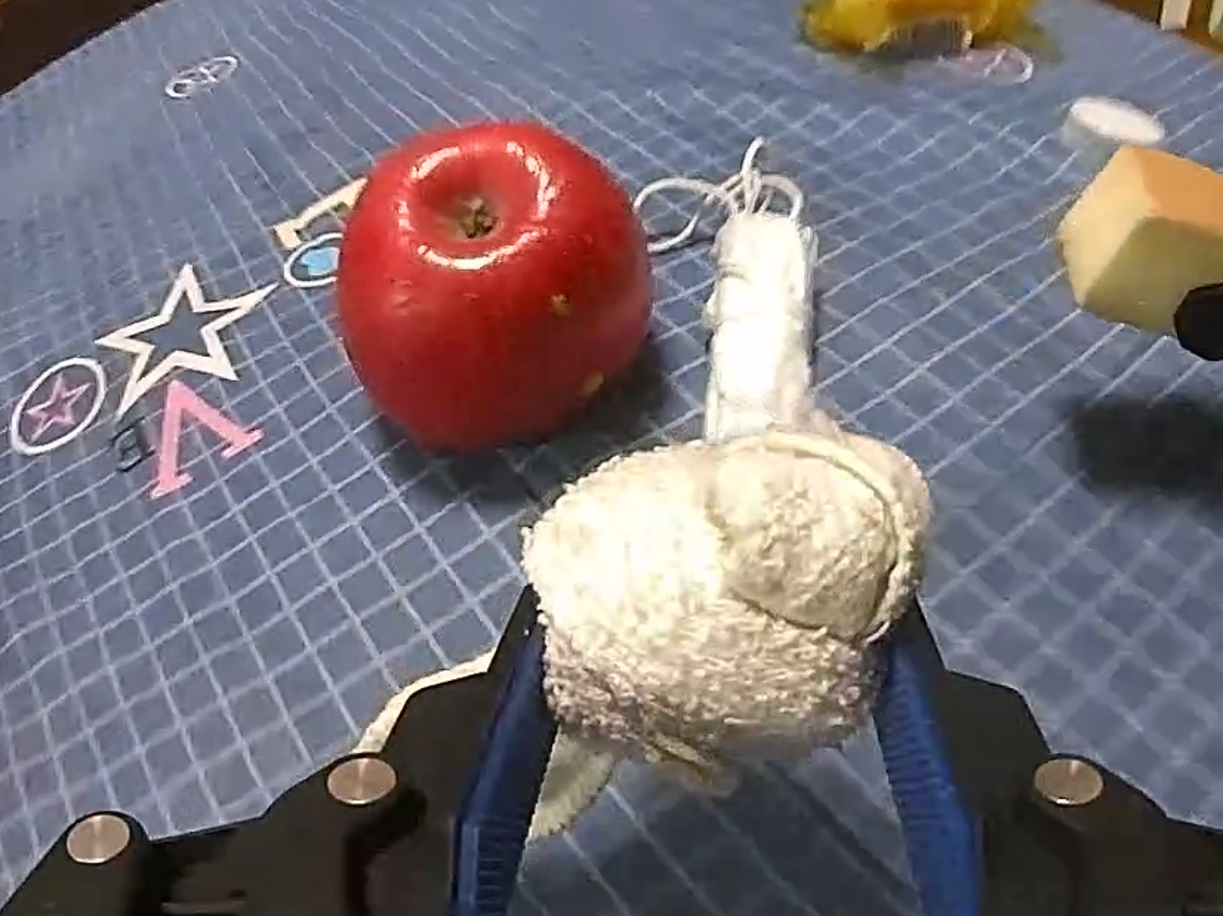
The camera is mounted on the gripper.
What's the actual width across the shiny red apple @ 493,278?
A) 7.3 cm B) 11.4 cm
A)
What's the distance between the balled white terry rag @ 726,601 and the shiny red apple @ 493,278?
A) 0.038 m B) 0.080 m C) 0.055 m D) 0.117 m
D)
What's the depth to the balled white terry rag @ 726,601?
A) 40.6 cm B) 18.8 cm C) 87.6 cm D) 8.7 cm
D)
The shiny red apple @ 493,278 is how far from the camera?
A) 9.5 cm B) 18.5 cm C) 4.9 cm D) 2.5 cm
B)
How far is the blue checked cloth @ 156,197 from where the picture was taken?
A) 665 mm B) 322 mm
B)
